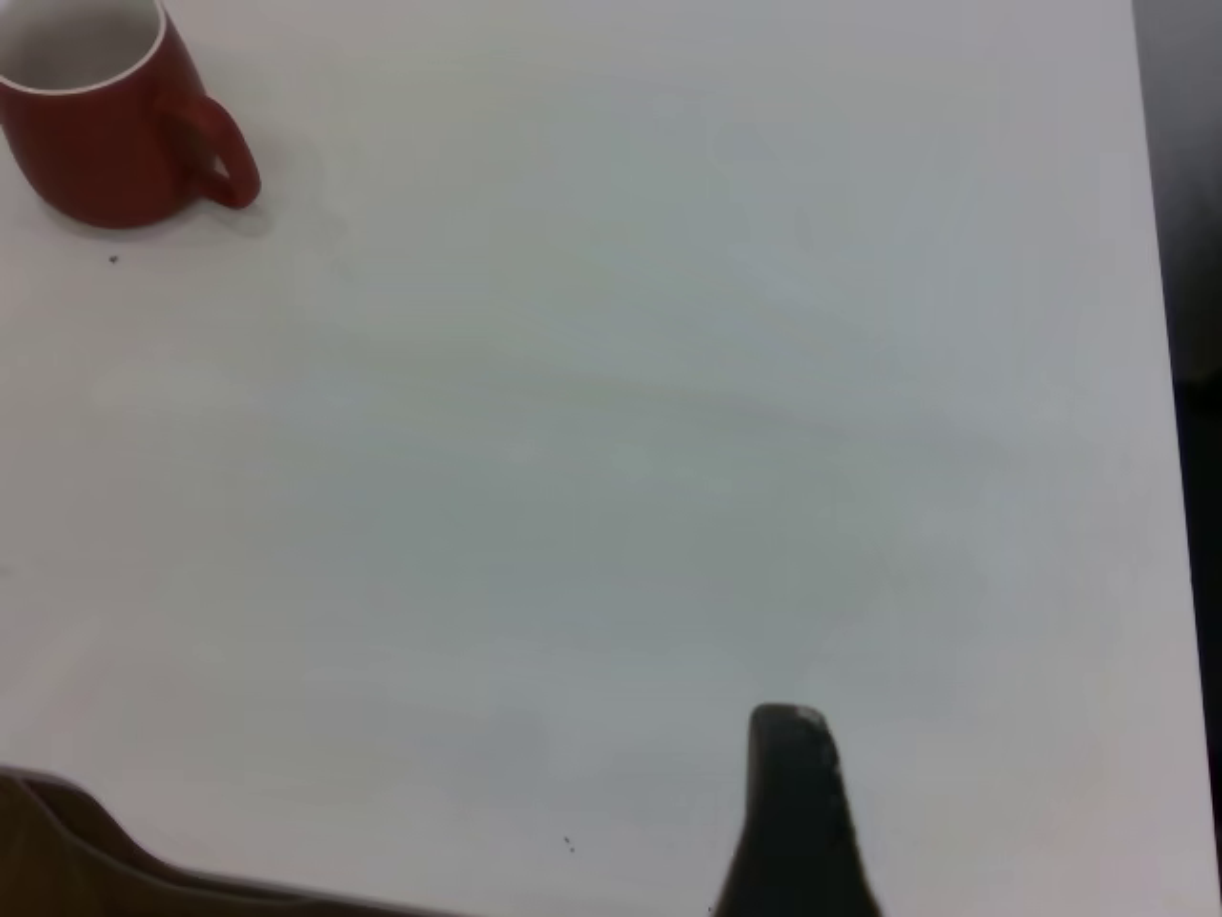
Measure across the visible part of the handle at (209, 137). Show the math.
True size: about 5.8 cm
Edge pixels: (190, 97), (243, 207)
Size in the image = sqrt((243 - 190)^2 + (207 - 97)^2) = 122 px
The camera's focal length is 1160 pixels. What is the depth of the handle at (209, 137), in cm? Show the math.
Distance = focal length * true size / size in the image = 1160 * 5.8 / 122 = 55.1 cm
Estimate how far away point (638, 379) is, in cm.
55.7
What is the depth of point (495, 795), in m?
0.46
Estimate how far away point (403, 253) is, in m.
0.59
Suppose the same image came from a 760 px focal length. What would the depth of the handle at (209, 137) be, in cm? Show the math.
Distance = focal length * true size / size in the image = 760 * 5.8 / 122 = 36.1 cm
